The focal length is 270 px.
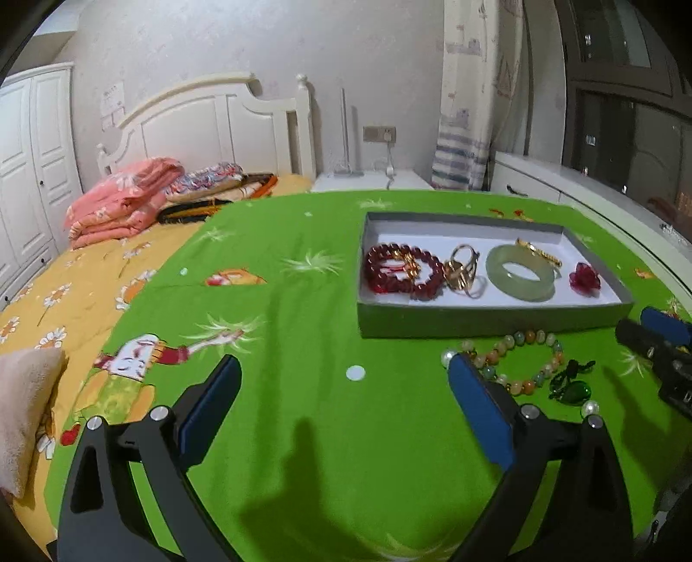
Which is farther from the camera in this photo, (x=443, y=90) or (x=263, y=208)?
(x=443, y=90)

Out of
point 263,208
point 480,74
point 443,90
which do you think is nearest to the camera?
point 263,208

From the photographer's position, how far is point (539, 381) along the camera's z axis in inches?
5.45

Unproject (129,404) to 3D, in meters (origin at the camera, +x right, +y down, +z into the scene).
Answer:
(-0.165, 0.092, 0.139)

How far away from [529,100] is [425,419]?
1185 mm

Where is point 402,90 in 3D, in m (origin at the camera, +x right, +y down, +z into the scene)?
(0.299, -1.005, 1.090)

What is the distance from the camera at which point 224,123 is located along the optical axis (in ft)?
3.759

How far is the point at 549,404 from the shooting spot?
0.418 feet

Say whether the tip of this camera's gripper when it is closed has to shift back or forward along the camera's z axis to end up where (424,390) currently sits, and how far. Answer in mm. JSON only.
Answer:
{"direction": "forward", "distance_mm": 24}

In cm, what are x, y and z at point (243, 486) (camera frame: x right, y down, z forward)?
(-5.5, 10.9, 10.6)

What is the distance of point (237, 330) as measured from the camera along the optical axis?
204 mm

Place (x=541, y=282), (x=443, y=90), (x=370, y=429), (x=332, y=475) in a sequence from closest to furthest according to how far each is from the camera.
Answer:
(x=332, y=475) → (x=370, y=429) → (x=541, y=282) → (x=443, y=90)

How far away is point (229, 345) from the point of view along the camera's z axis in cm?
19.1

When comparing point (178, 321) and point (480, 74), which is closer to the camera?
point (178, 321)

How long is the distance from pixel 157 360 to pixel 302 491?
15.8 cm

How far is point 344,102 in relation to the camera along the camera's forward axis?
1.129 metres

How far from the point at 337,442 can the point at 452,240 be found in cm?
26.1

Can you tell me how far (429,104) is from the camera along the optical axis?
1.128 metres

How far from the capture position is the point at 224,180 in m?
0.967

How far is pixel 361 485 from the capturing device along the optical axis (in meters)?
0.109

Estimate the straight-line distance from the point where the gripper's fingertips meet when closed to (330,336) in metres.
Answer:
0.067

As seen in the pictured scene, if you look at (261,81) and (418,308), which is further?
(261,81)

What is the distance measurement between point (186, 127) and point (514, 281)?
166.1 centimetres

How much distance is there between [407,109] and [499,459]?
4.884 feet

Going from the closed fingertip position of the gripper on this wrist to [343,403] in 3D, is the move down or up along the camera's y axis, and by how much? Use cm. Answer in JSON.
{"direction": "down", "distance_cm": 3.8}

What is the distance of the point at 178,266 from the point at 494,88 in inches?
40.46

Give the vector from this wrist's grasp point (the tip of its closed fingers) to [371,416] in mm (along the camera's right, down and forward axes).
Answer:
(16, 43, 13)
